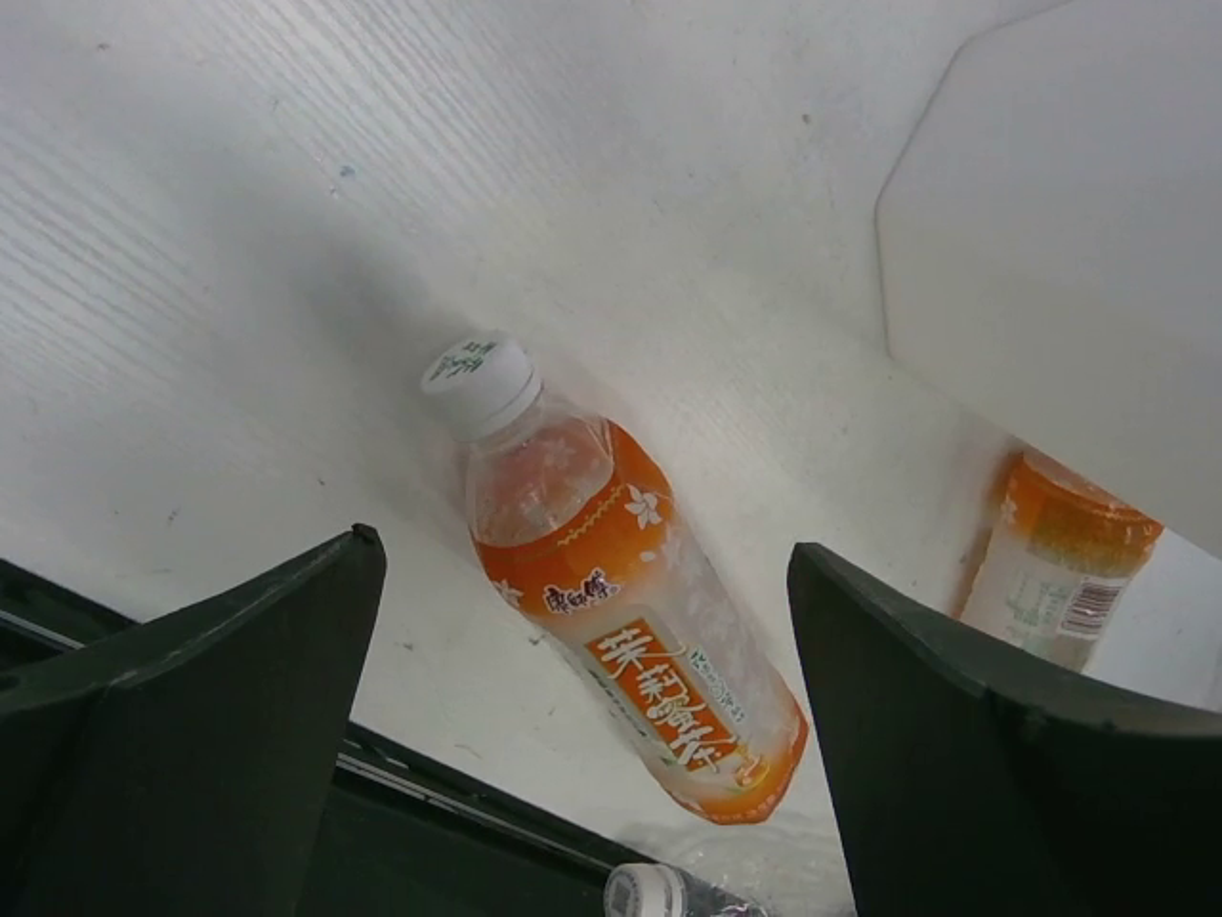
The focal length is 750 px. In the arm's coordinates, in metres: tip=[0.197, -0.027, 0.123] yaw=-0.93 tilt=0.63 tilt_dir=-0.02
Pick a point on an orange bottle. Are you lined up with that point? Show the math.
Orange bottle: at (583, 539)
Going straight down, the gripper lands at: (488, 437)
Gap right in the picture ≈ 0.019 m
Gap up in the picture ≈ -0.026 m
Picture right, in the arm's axes = (cos(yaw), sin(yaw)) = (cos(-0.93), sin(-0.93)) = (0.598, -0.802)
Picture up, in the arm's axes = (-sin(yaw), cos(yaw)) = (0.802, 0.598)
Move = gap right × picture right + gap up × picture up = 0.019 × (0.598, -0.802) + (-0.026) × (0.802, 0.598) = (-0.009, -0.031) m
Goal = tip + move = (0.197, -0.027) + (-0.009, -0.031) = (0.188, -0.058) m
Distance to move = √((-0.009)² + (-0.031)²) = 0.032 m
Lined up (within 0.02 m)? 0.032 ≥ 0.02, so no
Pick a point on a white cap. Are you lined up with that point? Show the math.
White cap: at (482, 383)
Going straight down, the gripper lands at: (488, 437)
Gap right in the picture ≈ -0.001 m
Gap up in the picture ≈ 0.016 m
Picture right, in the arm's axes = (cos(yaw), sin(yaw)) = (cos(-0.93), sin(-0.93)) = (0.598, -0.802)
Picture up, in the arm's axes = (-sin(yaw), cos(yaw)) = (0.802, 0.598)
Move = gap right × picture right + gap up × picture up = -0.001 × (0.598, -0.802) + 0.016 × (0.802, 0.598) = (0.012, 0.010) m
Goal = tip + move = (0.197, -0.027) + (0.012, 0.010) = (0.209, -0.017) m
Distance to move = √(0.012² + 0.010²) = 0.016 m
Lined up (within 0.02 m)? 0.016 < 0.02, so yes
